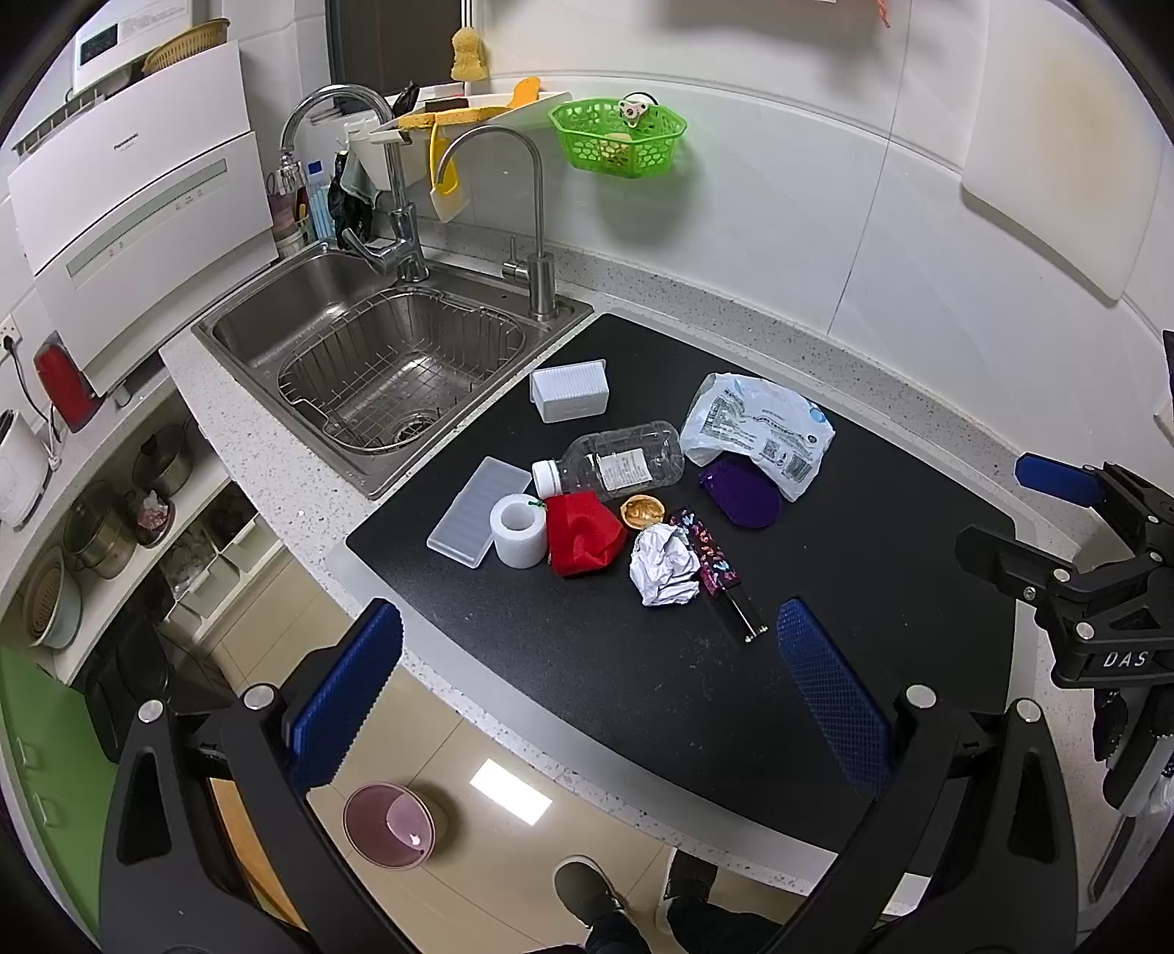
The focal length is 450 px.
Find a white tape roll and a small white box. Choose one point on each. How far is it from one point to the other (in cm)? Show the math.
White tape roll: pixel (519, 530), depth ≈ 35.2 cm
Small white box: pixel (571, 391), depth ≈ 43.5 cm
Difference across the image ≈ 13.1 cm
Depth difference = 43.5 - 35.2 = 8.3 cm
Distance = √(difference across the image² + depth difference²) = √(13.1² + 8.3²) = 15.5 cm
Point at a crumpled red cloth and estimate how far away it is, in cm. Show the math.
Pixel: (584, 534)
Edges: (581, 491), (591, 572)
Span in pixels = √((591 - 581)² + (572 - 491)²) = 82 px
Physical span ≈ 6.2 cm
Distance from the camera = focal length × physical span / span in pixels = 450 × 6.2 / 82 = 34.0 cm
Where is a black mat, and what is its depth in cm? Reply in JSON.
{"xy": [661, 698], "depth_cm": 29.7}
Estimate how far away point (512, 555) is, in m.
0.34
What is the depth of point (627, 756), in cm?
26.9
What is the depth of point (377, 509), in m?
0.39
